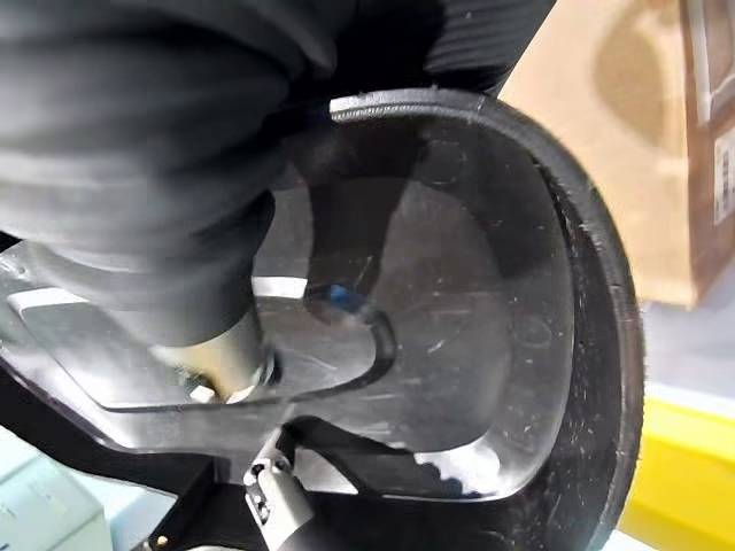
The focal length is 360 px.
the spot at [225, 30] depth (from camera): 5.6 cm.
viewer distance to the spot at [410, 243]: 12.5 cm.
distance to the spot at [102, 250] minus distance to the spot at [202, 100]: 2.1 cm.
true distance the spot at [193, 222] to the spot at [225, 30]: 3.4 cm.
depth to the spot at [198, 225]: 7.6 cm.
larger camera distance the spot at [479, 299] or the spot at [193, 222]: The spot at [479, 299].
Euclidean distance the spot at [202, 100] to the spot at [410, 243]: 8.2 cm.
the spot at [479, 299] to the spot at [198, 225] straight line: 9.8 cm.
